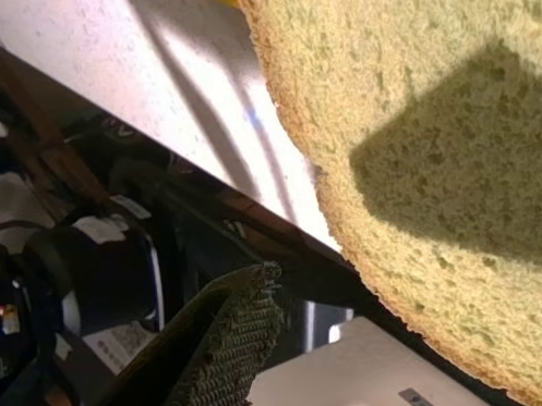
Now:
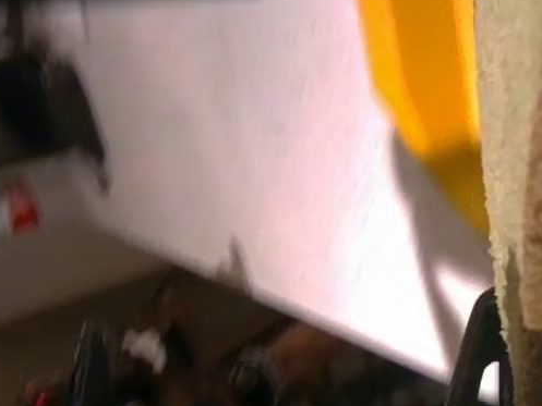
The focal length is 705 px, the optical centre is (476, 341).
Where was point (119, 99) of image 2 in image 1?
out of view
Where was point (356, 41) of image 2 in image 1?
out of view
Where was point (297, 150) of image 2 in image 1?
out of view
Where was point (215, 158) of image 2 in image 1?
out of view
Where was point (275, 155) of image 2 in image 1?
out of view
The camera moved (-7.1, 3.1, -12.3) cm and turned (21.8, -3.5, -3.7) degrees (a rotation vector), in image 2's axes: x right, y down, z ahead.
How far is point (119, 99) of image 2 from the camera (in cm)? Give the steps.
Same point in image 1: out of view, so can't triangulate
Depth by eye ≈ 62.7 cm
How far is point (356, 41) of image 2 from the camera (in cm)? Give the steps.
Same point in image 1: out of view, so can't triangulate
Depth by eye ≈ 33.8 cm
